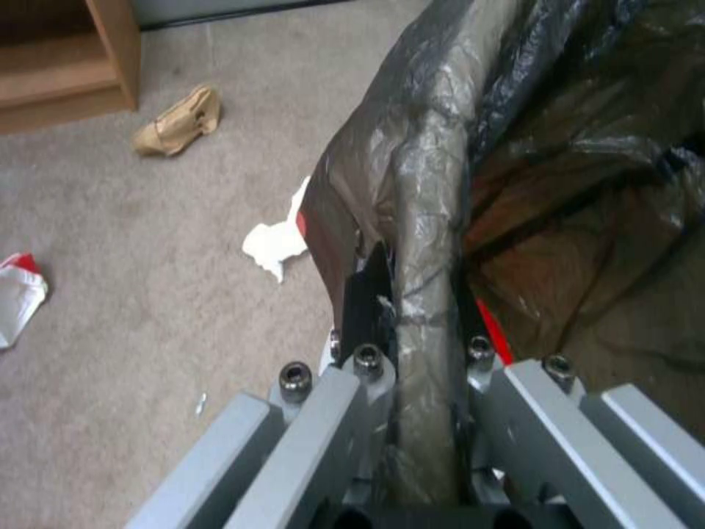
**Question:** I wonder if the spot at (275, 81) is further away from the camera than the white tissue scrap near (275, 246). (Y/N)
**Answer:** Y

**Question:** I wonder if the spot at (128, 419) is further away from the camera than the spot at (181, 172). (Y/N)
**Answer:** N

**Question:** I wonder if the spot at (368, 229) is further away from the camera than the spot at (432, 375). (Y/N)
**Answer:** Y

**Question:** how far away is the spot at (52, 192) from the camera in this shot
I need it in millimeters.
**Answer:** Around 735 millimeters.

